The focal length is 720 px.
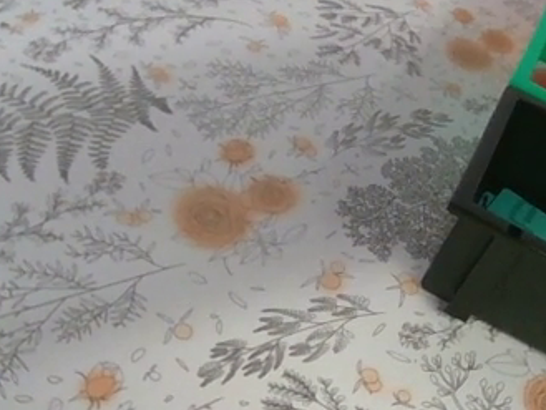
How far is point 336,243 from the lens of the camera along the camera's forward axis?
423mm

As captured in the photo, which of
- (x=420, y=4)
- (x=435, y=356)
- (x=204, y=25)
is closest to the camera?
(x=435, y=356)

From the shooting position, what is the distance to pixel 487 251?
0.354 meters

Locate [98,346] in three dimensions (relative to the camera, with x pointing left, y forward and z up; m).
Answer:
(0.084, 0.355, -0.069)

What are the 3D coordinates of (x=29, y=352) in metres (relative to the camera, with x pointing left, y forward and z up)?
(0.114, 0.346, -0.070)

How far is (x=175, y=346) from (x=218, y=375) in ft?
0.087

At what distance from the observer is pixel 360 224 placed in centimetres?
43.7

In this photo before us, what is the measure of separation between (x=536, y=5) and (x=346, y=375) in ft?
1.456

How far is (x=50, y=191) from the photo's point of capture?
41.0 centimetres

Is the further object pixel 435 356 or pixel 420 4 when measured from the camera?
pixel 420 4

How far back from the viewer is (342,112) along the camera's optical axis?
0.501m

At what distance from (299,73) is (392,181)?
0.112m

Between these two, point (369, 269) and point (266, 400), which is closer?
point (266, 400)

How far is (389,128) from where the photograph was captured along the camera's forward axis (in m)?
0.498

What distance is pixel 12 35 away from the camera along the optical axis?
48.6 centimetres

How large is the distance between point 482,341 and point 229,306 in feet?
0.471

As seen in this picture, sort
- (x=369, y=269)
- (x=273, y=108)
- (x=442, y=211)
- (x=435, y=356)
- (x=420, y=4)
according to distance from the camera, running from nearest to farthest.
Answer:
(x=435, y=356), (x=369, y=269), (x=442, y=211), (x=273, y=108), (x=420, y=4)

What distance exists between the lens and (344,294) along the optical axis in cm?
40.0

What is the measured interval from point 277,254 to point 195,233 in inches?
1.89

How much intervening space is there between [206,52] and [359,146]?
0.419ft

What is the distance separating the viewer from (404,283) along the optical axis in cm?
41.4

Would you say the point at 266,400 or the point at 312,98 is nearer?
the point at 266,400

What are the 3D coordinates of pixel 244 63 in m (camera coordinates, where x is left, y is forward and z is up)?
(0.018, 0.514, 0.099)
